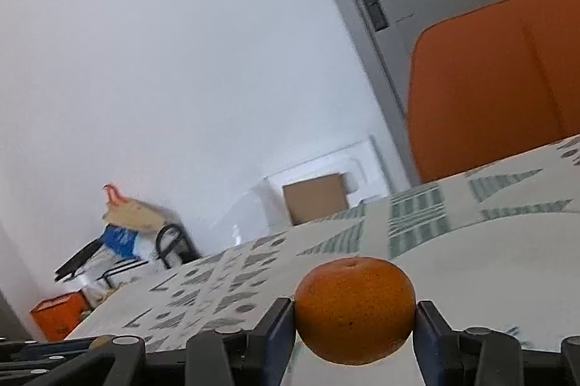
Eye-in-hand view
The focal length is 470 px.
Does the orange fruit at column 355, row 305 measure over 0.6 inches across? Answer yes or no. yes
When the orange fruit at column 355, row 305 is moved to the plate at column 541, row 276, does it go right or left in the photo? right
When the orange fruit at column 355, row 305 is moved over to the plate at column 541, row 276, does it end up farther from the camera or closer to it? farther
